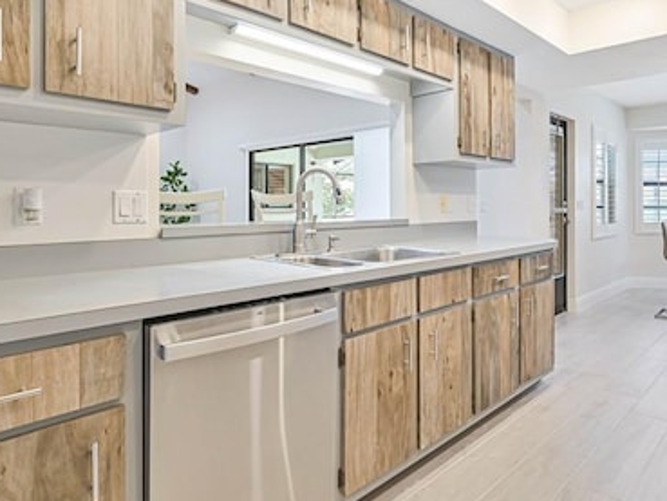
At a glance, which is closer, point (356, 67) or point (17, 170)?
point (17, 170)

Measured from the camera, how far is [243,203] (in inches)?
213

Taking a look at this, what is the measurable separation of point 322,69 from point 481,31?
1.19 m

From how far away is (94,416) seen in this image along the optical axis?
4.04 feet

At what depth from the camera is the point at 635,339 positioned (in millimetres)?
4354

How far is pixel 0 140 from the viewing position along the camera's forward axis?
1.56 meters

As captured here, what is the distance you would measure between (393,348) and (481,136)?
171 cm

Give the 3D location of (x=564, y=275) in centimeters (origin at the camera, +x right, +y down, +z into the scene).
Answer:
(254, 26, 538)

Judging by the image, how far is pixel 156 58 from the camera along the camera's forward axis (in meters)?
1.58

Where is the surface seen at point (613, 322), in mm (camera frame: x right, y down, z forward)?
(2818, 709, 4948)

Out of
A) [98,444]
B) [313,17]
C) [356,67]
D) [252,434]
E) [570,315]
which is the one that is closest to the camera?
[98,444]

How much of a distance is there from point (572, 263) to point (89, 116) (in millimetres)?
5139

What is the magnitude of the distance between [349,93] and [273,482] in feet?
6.32

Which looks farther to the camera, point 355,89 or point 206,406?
point 355,89

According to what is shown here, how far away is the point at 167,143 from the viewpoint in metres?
6.39

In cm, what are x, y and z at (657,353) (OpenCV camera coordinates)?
(258, 80, 393)

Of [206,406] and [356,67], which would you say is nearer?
[206,406]

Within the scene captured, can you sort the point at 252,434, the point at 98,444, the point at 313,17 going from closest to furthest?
the point at 98,444 → the point at 252,434 → the point at 313,17

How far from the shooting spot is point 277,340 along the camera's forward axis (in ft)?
5.19

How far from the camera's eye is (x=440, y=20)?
2769 millimetres

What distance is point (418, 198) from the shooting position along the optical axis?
10.3 feet

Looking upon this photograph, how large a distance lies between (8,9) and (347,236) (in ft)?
5.79

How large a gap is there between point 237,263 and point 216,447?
775mm
